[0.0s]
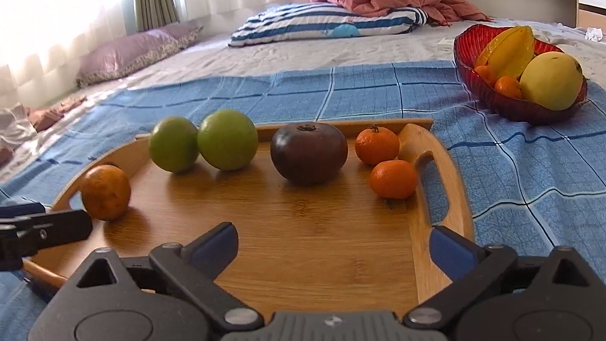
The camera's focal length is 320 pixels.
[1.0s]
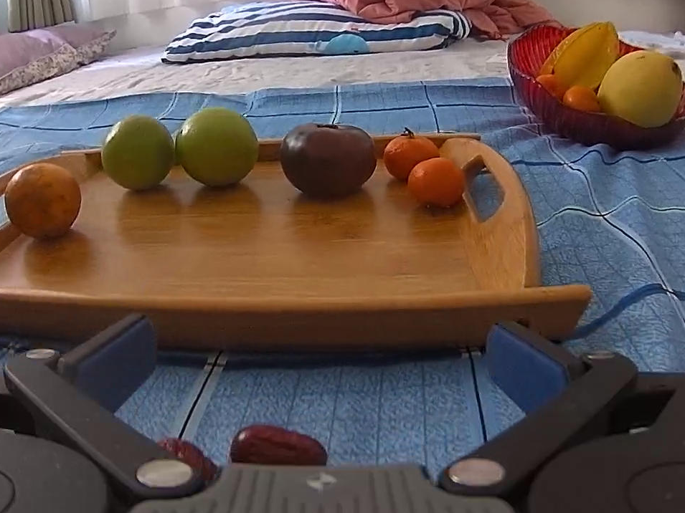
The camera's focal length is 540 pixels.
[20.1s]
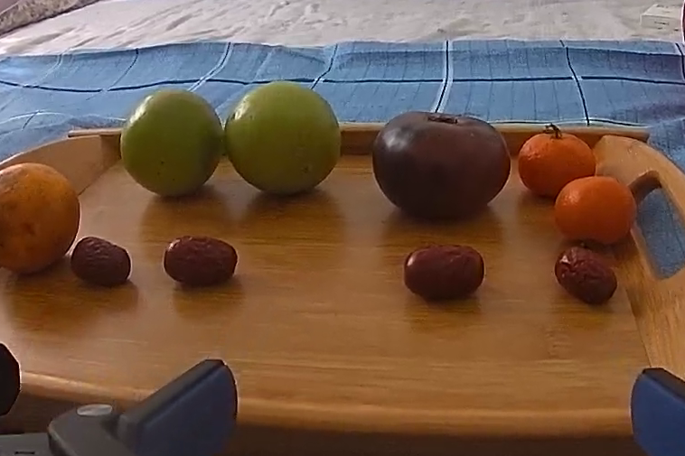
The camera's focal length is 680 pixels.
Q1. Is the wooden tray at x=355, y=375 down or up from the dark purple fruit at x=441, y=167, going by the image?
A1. down

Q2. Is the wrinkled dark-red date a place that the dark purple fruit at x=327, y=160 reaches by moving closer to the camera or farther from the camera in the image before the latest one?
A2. closer

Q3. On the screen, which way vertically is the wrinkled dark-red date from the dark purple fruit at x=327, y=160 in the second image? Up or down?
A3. down

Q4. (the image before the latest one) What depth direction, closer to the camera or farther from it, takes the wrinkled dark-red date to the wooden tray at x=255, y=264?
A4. farther

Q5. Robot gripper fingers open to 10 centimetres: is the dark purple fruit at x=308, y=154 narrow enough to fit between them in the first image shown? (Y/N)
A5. Y

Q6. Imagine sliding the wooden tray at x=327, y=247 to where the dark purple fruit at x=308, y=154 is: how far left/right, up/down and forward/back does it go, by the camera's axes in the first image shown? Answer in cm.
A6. left by 1.6 centimetres / up by 6.3 centimetres / forward by 4.5 centimetres

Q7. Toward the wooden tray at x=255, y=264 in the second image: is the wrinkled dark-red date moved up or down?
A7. up

